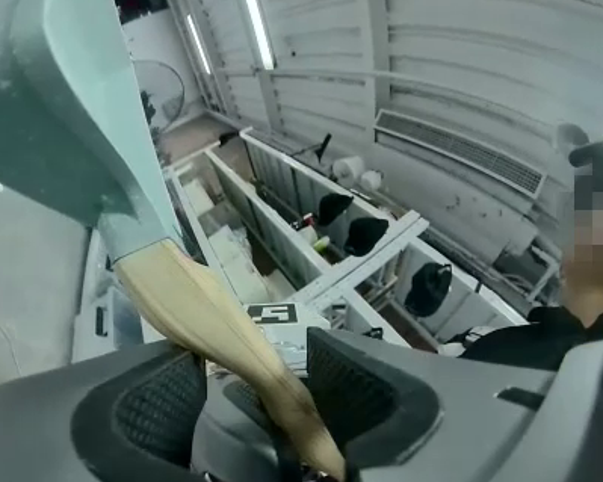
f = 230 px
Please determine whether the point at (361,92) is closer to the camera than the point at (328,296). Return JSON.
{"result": false}
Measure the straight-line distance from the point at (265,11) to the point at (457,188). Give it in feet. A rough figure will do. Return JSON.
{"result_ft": 10}
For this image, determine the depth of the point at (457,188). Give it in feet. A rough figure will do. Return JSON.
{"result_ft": 5}
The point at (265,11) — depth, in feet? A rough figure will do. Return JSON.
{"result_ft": 7}
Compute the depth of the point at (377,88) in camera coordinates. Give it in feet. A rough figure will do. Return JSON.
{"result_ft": 5}
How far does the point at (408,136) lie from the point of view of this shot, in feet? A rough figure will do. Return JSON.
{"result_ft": 5}
